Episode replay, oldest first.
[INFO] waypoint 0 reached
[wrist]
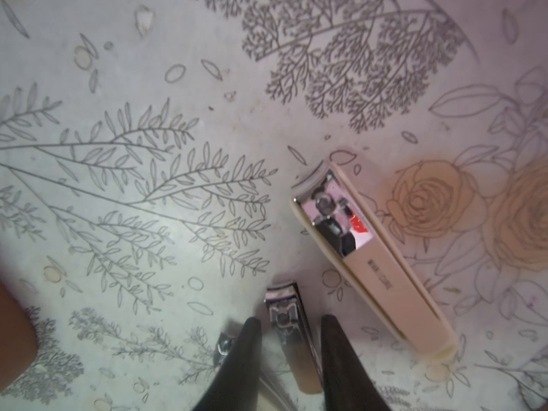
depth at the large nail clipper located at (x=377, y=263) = 7 centimetres
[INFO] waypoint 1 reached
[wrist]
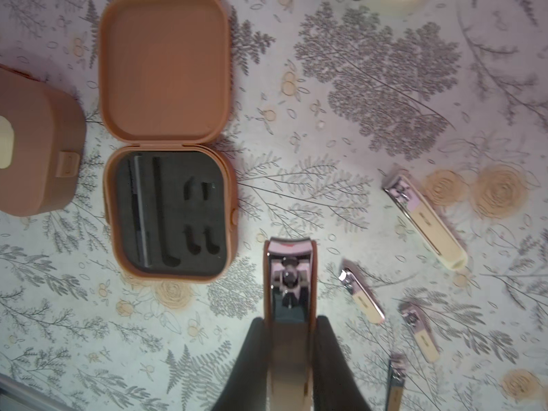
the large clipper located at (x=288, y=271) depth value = 8 centimetres
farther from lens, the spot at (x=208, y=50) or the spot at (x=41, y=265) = The spot at (x=41, y=265)
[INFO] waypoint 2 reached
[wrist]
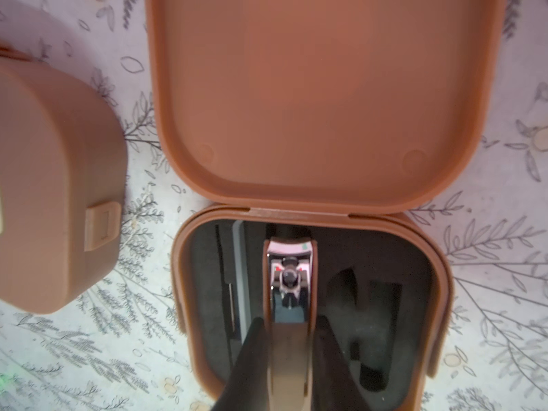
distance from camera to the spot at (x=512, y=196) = 8 centimetres
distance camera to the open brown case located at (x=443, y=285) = 8 centimetres
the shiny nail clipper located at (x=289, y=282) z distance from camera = 8 centimetres
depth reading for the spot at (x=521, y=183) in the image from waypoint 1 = 17 centimetres
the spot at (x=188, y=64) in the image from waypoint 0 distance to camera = 8 centimetres
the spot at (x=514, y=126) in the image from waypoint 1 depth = 16 centimetres
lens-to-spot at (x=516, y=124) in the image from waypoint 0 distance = 7 centimetres
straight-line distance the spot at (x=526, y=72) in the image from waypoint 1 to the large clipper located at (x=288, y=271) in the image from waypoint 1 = 22 centimetres
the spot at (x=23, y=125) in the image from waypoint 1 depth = 20 centimetres
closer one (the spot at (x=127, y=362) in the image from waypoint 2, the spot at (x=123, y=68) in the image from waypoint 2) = The spot at (x=123, y=68) in the image from waypoint 2
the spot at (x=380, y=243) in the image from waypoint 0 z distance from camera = 7 centimetres
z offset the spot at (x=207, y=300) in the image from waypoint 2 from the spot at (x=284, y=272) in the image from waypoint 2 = 2 centimetres
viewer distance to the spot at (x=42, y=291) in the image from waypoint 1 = 26 centimetres
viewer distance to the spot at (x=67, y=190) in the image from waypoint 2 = 9 centimetres
